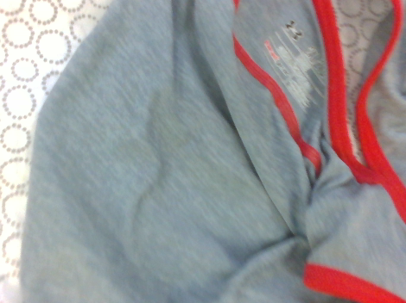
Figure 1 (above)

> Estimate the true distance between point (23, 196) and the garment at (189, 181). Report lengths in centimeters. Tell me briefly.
About 8 centimeters apart.
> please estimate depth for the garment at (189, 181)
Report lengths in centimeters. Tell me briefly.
28 centimeters, roughly.
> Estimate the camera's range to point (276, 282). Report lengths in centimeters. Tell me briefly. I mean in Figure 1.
Somewhere near 28 centimeters.
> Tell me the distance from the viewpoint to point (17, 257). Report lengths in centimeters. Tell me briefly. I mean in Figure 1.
That's 26 centimeters.
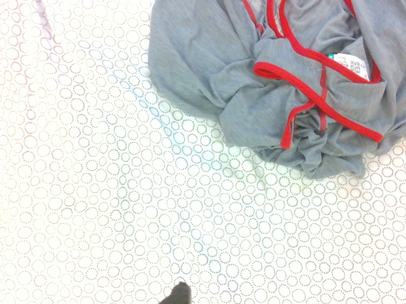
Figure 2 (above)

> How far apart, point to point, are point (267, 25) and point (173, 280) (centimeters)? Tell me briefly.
Just about 36 centimeters.
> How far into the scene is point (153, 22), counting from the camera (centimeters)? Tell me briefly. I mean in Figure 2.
Looks like 50 centimeters.
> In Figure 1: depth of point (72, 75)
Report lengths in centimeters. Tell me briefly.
The depth is 26 centimeters.
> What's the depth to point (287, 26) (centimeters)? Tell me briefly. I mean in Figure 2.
It's roughly 51 centimeters from the lens.
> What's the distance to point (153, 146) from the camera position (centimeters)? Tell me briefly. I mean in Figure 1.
About 27 centimeters.
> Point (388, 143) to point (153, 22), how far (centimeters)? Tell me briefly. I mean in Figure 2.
34 centimeters
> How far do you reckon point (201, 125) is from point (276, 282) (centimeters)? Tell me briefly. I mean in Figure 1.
My estimate is 9 centimeters.
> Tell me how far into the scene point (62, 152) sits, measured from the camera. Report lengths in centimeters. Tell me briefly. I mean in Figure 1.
It's roughly 26 centimeters from the lens.
